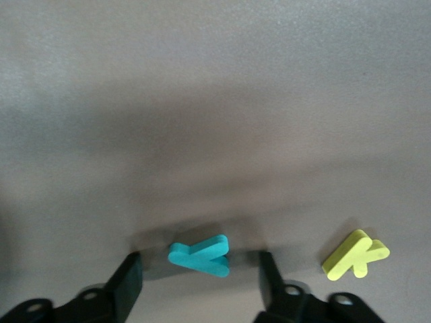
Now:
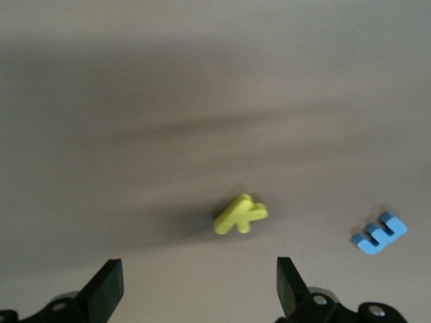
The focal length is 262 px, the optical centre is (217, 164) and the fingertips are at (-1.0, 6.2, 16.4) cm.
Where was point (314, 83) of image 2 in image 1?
out of view
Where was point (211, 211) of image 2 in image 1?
[318, 251]
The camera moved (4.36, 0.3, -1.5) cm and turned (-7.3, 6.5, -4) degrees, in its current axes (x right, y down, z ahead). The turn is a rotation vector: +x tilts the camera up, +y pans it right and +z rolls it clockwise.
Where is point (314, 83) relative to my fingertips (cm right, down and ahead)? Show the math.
Same point in image 1: out of view, so can't triangulate
Depth ≈ 14.5 cm
Right of the camera = (x - centre x) × depth / focal length = (314 - 217) × 14.5 / 262 = 5.4 cm
Down from the camera = (y - centre y) × depth / focal length = (83 - 164) × 14.5 / 262 = -4.5 cm
From the fingertips = (right, down, depth) - fingertips = (5.4, -4.5, 14.5) - (-1.0, 6.2, 16.4) = (6.4, -10.7, -1.9) cm
Would closing now pinch that exact spot? no
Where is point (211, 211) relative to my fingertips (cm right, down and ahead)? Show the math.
Same point in image 1: (318, 251)
Lens distortion: small
With the camera's turn undone = (318, 251) rotated by (7.3, -6.5, 4) degrees = (278, 218)
Parallax in x = 278 - 211 = 67 px
Pixels from centre = 278 - 217 = 61 px
Depth = (focal length × move right - pixels from centre × move ahead) / parallax = (262 × 4.36 - 61 × (-1.5)) / 67 = (1142.32 - (-91.5)) / 67 = 1233.82 / 67 = 18.4 cm
Right of the camera = (x - centre x) × depth / focal length = (211 - 217) × 18.4 / 262 = -0.4 cm
Down from the camera = (y - centre y) × depth / focal length = (211 - 164) × 18.4 / 262 = 3.3 cm
From the fingertips = (right, down, depth) - fingertips = (-0.4, 3.3, 18.4) - (-1.0, 6.2, 16.4) = (0.6, -2.9, 2.0) cm
Would closing now pinch that exact spot? no
